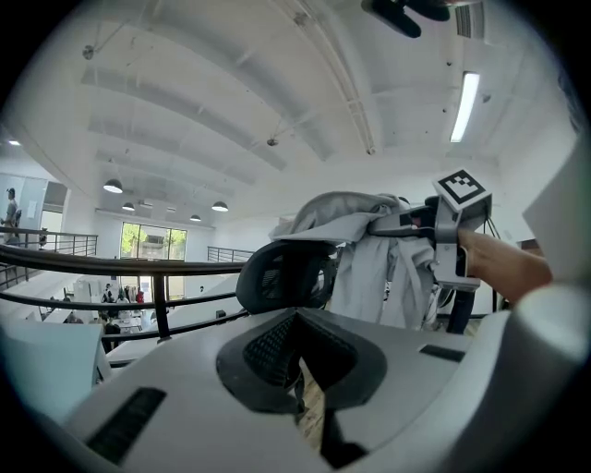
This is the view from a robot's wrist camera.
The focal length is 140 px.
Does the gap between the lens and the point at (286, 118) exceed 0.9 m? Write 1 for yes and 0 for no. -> 1
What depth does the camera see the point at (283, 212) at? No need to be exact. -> Roughly 4.3 m
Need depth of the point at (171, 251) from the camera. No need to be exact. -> Roughly 5.2 m
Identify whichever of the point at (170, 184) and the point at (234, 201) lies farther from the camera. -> The point at (234, 201)
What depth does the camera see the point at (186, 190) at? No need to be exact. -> Roughly 4.8 m
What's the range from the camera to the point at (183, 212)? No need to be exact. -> Roughly 5.4 m
